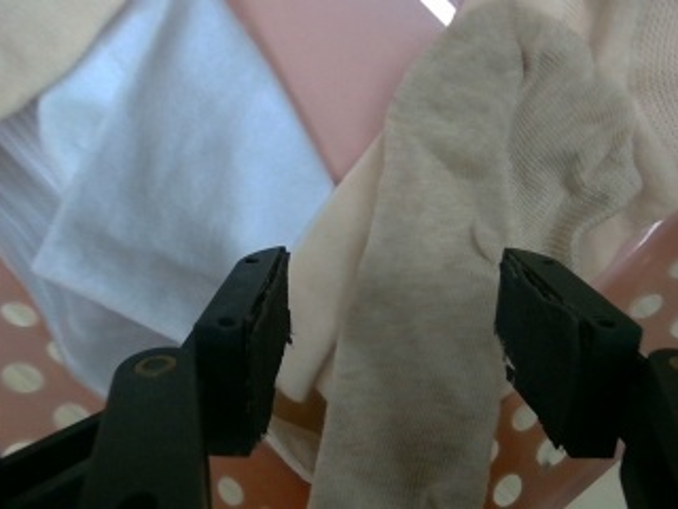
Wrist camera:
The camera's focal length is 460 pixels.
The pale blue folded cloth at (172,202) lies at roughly 11.8 cm from the camera.
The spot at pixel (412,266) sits 11.7 cm from the camera.
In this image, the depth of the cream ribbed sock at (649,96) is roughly 11.9 cm.
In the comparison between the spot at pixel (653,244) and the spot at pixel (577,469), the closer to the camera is the spot at pixel (577,469).
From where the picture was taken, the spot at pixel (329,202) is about 13.2 cm away.
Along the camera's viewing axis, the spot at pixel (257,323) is 7.5 cm out.
